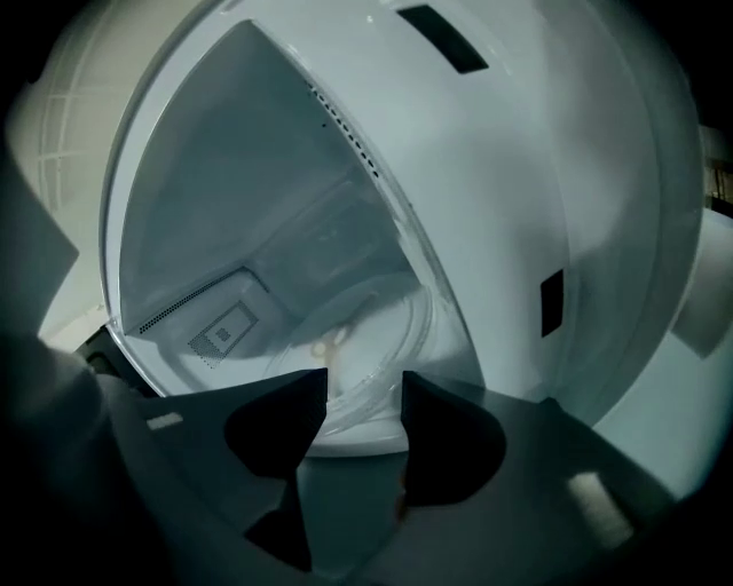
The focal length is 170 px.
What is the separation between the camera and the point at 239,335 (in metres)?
0.276

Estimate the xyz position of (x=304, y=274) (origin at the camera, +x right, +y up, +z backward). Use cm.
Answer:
(-12.8, 3.0, -35.7)

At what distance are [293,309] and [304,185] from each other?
264 mm

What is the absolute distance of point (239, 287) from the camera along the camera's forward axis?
0.306m

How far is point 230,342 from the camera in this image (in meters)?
0.254

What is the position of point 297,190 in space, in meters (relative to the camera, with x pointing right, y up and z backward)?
(-0.107, 0.155, -0.246)

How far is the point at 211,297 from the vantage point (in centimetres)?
23.9

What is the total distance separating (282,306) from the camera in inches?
14.77

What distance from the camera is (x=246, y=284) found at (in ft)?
1.052

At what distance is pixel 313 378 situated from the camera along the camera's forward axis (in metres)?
0.079

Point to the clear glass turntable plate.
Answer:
(372, 342)

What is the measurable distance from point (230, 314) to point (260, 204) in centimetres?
20.3

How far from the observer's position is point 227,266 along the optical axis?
0.268 meters
